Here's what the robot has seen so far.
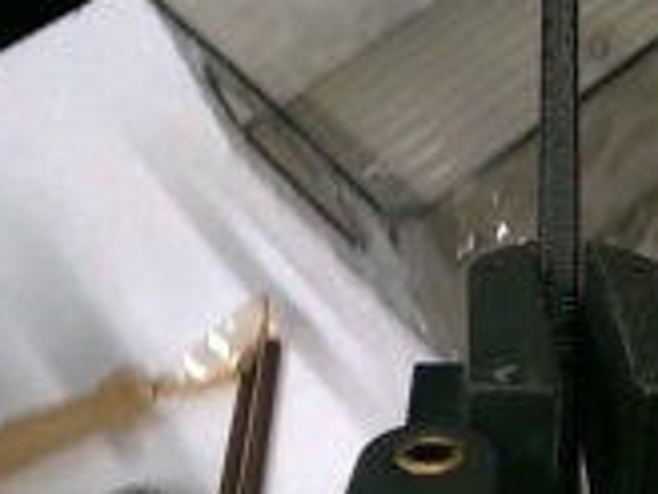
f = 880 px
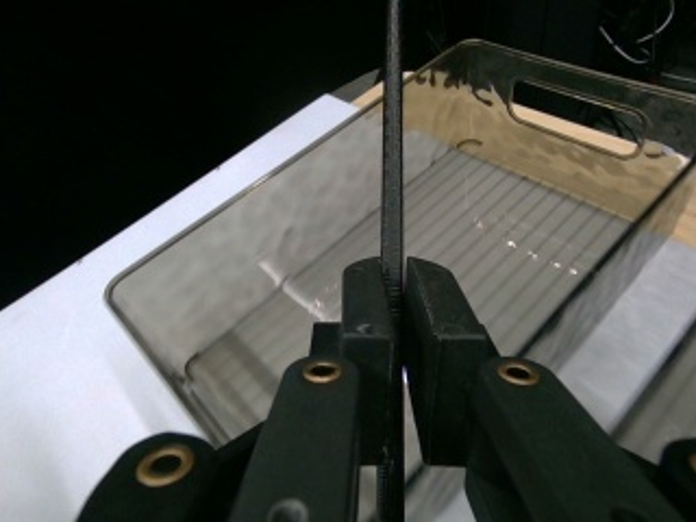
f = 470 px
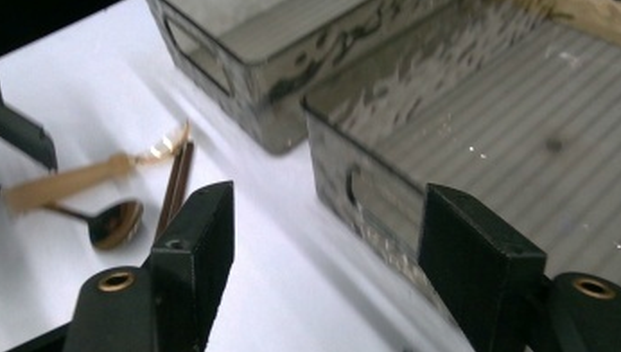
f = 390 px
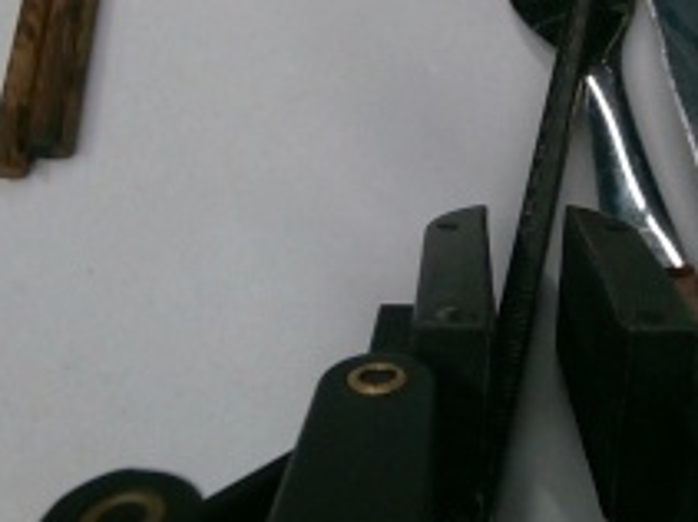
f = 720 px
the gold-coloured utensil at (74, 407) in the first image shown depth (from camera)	0.278 m.
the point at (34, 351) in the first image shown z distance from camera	0.317 m.
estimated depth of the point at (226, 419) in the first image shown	0.275 m.
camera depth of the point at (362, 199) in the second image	0.303 m.
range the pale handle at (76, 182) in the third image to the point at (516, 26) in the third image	0.323 m.
